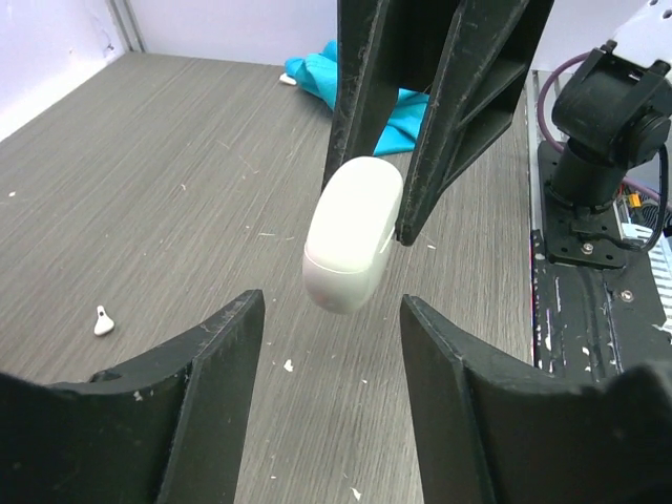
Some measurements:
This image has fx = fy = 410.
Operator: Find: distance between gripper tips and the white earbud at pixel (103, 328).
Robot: 29.1 cm
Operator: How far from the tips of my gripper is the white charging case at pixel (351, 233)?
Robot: 4.8 cm
